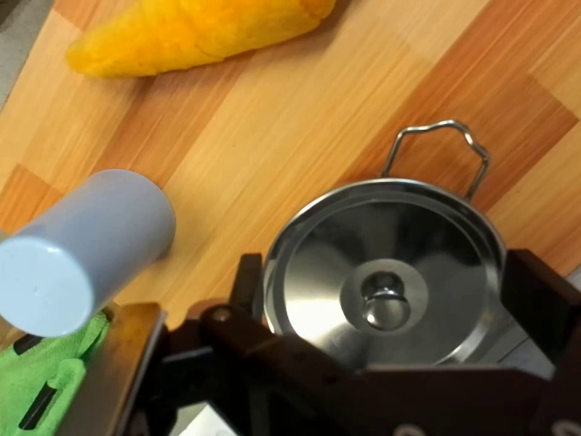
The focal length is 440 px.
**Question:** How far does the camera sit from the silver lid at (385, 273)? Round it.
**Answer:** 17 centimeters

**Question:** Let me know the depth of the point at (126, 365). Round it.
**Answer:** 9 centimeters

**Question:** The point at (28, 192) or the point at (3, 300), farther from camera?
**Answer:** The point at (28, 192)

**Question:** Looking at this photo, what's the depth of the point at (8, 293)? Round it.
**Answer:** 15 centimeters

**Question:** I want to know how far the point at (138, 258) is from the camera. Round it.
**Answer:** 18 centimeters

